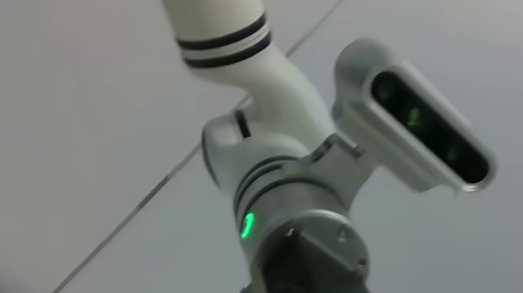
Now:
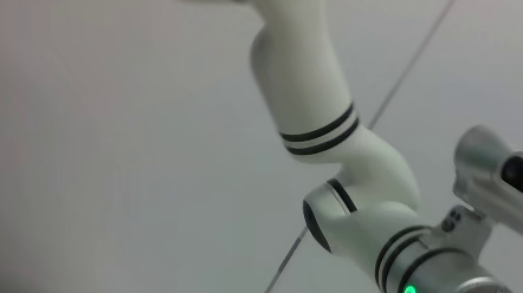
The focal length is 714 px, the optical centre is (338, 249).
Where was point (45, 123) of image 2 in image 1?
out of view
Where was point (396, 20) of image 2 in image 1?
out of view
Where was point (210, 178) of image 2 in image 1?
[79, 87]
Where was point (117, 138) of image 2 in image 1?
out of view
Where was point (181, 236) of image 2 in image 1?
[32, 143]
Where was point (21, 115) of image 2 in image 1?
out of view
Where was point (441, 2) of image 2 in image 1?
out of view
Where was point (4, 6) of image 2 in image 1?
out of view
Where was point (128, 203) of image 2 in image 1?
out of view
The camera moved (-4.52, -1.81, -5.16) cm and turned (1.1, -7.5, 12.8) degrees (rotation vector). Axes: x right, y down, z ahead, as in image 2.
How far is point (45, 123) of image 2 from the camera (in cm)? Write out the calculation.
Same point in image 1: out of view, so can't triangulate
Estimated depth ≈ 73.4 cm
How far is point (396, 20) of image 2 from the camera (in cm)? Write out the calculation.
Same point in image 1: out of view, so can't triangulate
Estimated depth ≈ 80.3 cm
